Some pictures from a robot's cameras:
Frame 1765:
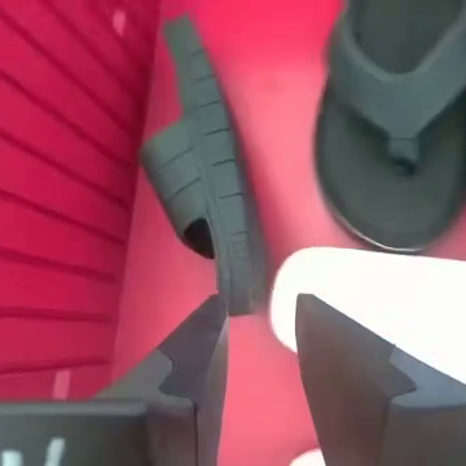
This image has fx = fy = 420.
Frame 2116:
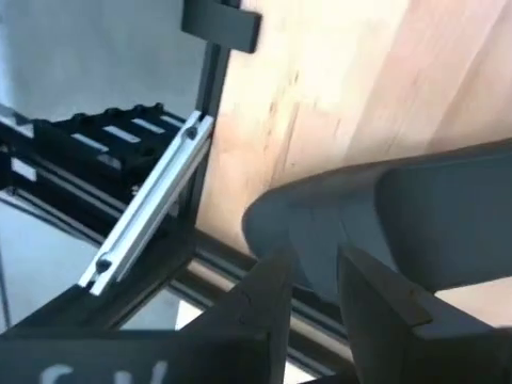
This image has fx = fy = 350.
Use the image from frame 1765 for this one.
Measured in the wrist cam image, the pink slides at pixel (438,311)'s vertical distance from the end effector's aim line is 79 millimeters down.
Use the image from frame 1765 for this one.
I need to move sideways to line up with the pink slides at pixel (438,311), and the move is 122 millimeters to the right.
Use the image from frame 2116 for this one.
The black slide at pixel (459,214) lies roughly 130 millimeters from the fingertips.
